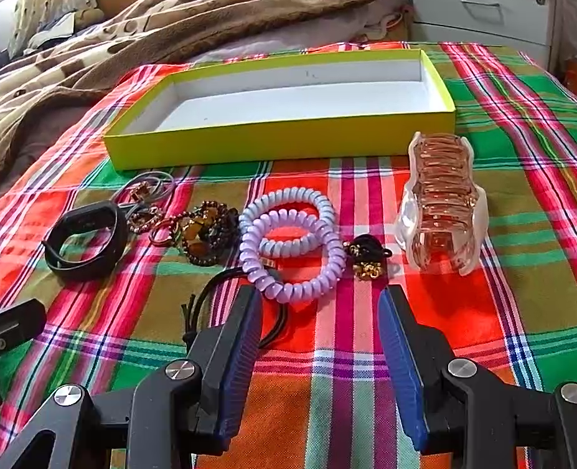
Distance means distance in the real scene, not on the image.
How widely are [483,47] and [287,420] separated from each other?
0.494 metres

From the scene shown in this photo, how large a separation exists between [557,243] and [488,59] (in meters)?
0.310

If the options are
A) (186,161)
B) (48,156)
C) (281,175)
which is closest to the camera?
(281,175)

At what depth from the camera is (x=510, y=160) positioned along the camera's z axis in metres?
0.233

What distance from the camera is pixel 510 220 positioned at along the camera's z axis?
19.6 cm

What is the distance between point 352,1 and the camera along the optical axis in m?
0.714

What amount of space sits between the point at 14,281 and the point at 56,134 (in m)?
0.406

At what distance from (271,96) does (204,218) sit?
0.204m

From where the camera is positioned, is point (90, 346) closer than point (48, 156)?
Yes

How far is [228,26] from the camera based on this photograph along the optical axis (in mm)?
666

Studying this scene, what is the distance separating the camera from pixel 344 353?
6.15 inches

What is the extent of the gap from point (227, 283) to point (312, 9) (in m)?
0.701

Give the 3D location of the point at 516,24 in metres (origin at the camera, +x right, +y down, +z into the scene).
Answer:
(0.536, -0.490, 0.689)

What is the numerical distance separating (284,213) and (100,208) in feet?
0.416

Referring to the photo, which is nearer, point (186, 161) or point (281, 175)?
point (281, 175)

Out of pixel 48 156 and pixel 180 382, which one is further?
pixel 48 156

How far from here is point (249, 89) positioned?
0.383 metres

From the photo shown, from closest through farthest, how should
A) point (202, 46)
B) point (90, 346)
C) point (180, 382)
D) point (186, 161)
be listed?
1. point (180, 382)
2. point (90, 346)
3. point (186, 161)
4. point (202, 46)

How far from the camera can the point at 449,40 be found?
0.835m

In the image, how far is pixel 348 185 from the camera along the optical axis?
24.0cm

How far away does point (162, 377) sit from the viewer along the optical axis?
79mm

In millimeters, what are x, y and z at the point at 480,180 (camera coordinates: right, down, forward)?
(124, -33, 224)

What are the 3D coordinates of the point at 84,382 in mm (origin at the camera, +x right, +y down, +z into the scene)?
(-101, 74, 160)
